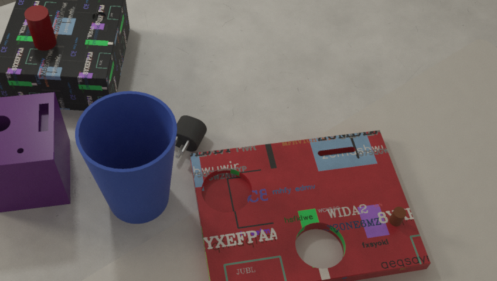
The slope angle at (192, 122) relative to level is 2°.
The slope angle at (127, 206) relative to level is 83°.
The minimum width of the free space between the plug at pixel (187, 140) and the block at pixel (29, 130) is 10 cm.
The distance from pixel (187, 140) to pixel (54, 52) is 17 cm.
